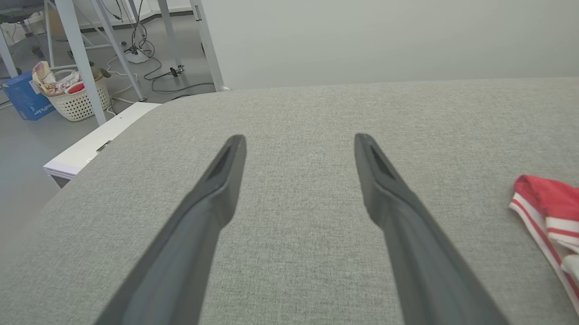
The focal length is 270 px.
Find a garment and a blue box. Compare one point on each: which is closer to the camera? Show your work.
Garment: pixel (552, 205), depth ≈ 18.5 cm
Blue box: pixel (33, 106), depth ≈ 134.1 cm
Compare the depths: 18.5 < 134.1
Answer: garment
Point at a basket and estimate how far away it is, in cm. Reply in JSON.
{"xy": [73, 106], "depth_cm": 124.4}
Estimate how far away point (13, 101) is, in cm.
132.4
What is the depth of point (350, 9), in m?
0.58
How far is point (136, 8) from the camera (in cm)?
239.3
